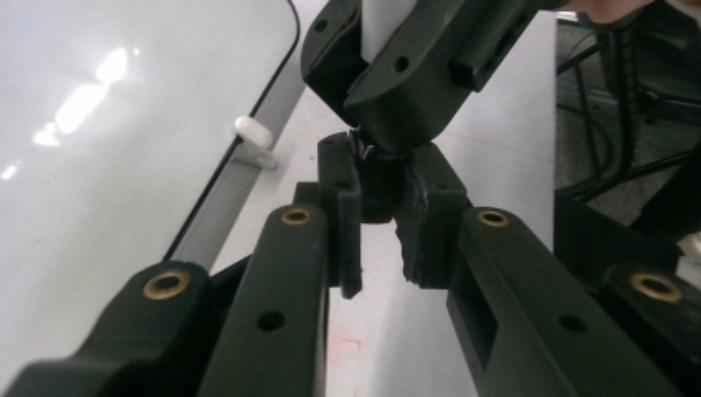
Comparing how far point (262, 161) and point (515, 282) are from the camera, the farther is point (262, 161).
Point (118, 204) sits 6.3 inches from the camera.
Between point (467, 295) and point (344, 156), the one lying at greater depth is point (344, 156).
